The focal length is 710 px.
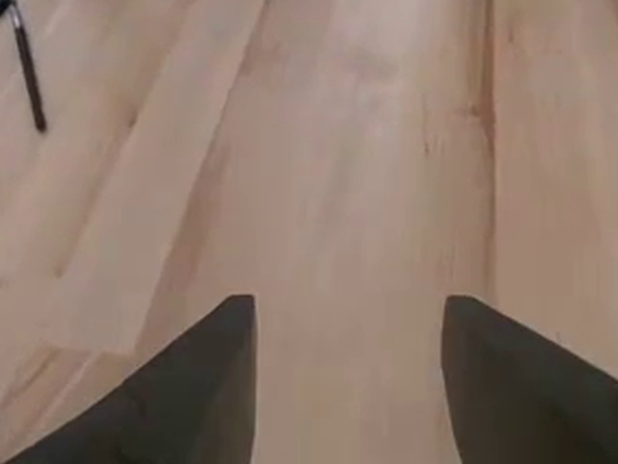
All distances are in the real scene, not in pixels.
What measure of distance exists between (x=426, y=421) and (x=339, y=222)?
0.098 m

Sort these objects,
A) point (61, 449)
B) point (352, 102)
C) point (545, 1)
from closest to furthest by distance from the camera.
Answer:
point (61, 449), point (352, 102), point (545, 1)

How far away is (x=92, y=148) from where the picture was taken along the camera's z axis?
360 mm

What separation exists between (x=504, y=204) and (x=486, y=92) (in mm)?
76

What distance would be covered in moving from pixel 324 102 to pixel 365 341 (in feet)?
0.467

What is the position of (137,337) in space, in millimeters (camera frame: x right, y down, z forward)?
(-69, 42, 284)

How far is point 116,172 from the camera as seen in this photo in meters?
0.347

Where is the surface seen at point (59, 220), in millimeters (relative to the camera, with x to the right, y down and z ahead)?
(-118, -6, 330)

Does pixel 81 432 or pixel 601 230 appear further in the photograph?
pixel 601 230

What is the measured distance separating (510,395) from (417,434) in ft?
0.575

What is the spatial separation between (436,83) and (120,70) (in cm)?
18.0

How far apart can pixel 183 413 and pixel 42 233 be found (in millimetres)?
282

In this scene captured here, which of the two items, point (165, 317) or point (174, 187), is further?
point (174, 187)

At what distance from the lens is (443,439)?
0.806 feet

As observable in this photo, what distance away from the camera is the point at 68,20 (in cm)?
44.1

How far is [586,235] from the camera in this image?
29.4cm

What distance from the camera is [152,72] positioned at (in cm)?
39.6

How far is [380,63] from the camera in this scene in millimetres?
378

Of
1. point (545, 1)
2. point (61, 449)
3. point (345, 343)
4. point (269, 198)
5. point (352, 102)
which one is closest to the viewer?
point (61, 449)

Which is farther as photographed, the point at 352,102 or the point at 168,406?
the point at 352,102

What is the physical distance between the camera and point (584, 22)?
0.383m

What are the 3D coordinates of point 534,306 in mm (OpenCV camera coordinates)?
(87, 29, 275)

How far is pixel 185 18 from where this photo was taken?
42.8 centimetres
